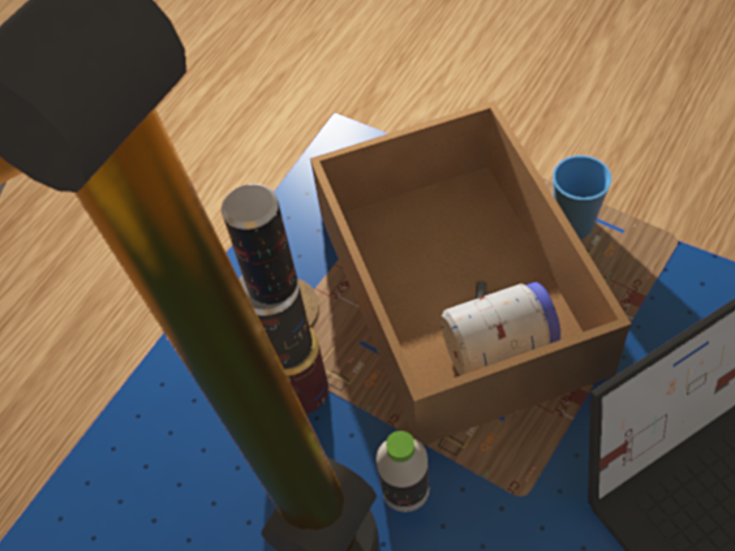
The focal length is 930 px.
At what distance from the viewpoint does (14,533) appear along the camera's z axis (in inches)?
42.38

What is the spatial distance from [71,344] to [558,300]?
116.0 cm

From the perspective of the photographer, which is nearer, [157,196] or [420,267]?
[157,196]

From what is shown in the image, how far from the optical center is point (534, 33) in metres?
2.40

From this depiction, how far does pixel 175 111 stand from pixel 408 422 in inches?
57.27

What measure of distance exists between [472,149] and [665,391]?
0.48 metres

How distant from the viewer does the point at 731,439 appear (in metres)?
1.06

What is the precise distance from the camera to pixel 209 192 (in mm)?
2172

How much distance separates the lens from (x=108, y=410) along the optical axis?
3.803 ft

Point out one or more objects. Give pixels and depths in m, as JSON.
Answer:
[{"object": "jar", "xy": [499, 327], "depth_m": 1.080}, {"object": "cup", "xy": [581, 184], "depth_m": 1.241}, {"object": "can", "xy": [259, 242], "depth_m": 0.860}]

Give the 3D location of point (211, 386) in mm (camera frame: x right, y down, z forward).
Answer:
(-118, 84, 706)

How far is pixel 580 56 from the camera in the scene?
233.5cm

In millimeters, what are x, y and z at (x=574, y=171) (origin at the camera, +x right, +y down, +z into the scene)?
(273, -138, 1226)

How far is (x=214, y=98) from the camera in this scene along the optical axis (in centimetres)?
234.8

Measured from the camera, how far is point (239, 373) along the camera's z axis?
69.8 centimetres

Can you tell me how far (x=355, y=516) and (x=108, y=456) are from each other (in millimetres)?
352
